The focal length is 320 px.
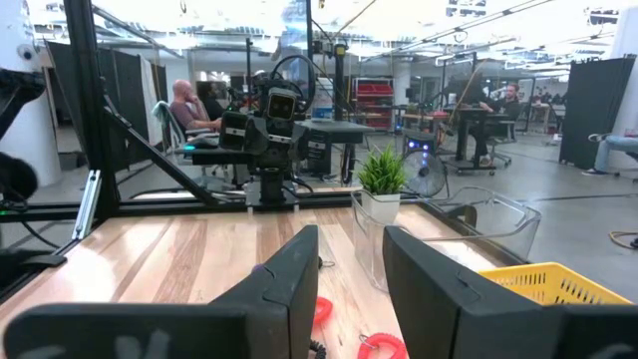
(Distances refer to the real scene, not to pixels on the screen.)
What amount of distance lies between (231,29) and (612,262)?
4249 mm

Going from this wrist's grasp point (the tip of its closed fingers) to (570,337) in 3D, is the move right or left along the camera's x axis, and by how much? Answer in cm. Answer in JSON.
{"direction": "right", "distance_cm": 1.8}

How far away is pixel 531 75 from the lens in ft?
14.896

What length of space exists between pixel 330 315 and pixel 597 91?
545.0 cm

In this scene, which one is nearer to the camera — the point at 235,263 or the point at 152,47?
the point at 235,263

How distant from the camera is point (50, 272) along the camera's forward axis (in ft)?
1.572

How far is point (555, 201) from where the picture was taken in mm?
3490

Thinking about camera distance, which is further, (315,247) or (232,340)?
(315,247)

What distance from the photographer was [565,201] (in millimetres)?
3499

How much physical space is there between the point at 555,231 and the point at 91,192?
3.258m

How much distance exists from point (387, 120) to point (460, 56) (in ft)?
4.363

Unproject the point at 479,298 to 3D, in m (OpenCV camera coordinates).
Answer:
(0.030, 0.022, 0.060)

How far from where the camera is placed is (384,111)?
428.5 cm

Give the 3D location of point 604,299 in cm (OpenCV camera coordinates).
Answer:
(31.4, 13.0, 35.5)

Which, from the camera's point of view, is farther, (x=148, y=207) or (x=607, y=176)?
(x=607, y=176)

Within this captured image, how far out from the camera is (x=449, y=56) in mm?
4379

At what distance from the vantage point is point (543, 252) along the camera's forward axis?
7.816ft

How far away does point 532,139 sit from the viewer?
485.2cm

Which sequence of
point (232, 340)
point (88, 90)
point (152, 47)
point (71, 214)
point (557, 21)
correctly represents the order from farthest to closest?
point (557, 21)
point (152, 47)
point (71, 214)
point (88, 90)
point (232, 340)

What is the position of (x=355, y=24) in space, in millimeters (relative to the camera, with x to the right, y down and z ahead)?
(444, -2017, 4134)

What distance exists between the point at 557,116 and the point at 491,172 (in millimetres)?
1318

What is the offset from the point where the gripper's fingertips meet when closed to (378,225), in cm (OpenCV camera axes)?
(6.7, 4.0, 32.8)

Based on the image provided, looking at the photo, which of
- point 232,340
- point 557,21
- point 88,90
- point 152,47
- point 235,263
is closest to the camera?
point 232,340

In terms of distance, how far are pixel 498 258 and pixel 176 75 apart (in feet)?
14.079

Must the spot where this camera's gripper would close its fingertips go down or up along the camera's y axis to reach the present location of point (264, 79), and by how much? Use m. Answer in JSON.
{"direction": "up", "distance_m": 0.211}

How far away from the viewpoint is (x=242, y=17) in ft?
12.617

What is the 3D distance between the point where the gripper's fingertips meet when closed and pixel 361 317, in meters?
0.324
